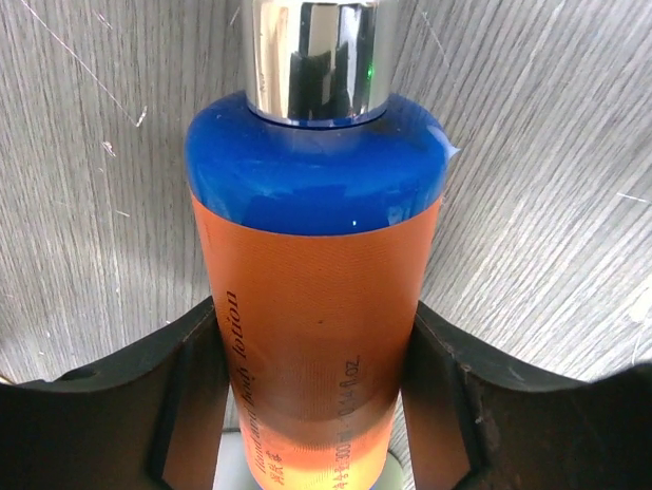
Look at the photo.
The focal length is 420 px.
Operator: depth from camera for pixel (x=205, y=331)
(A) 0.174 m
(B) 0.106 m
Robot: B
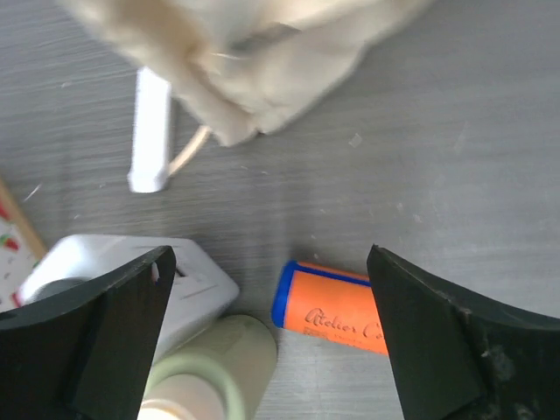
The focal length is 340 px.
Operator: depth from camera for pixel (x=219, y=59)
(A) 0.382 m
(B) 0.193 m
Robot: B
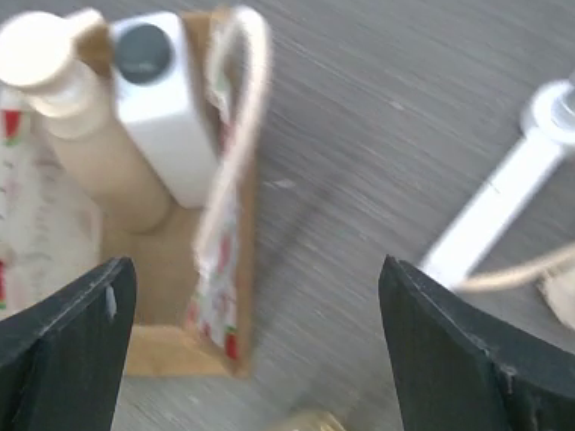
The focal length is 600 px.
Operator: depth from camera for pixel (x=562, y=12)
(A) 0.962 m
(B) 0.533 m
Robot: B
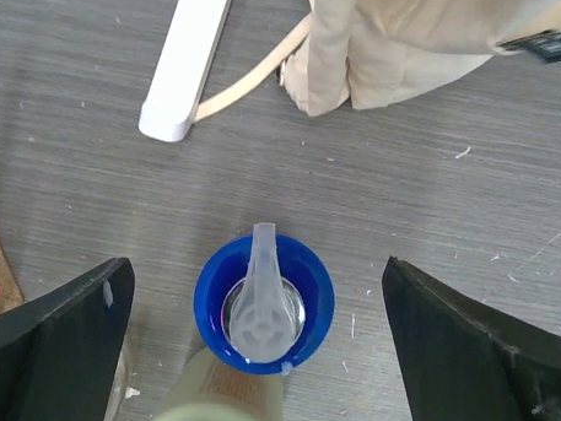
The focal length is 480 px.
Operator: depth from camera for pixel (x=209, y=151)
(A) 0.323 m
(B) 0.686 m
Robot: A
